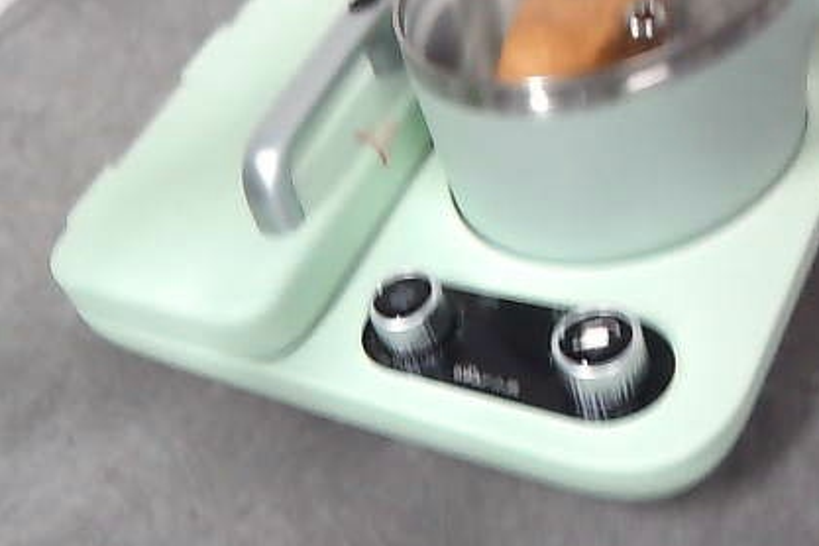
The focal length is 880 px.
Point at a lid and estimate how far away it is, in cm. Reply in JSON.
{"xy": [537, 22], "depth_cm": 34.6}
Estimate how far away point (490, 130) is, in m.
0.340
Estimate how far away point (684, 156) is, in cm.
32.9
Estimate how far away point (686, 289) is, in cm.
35.1
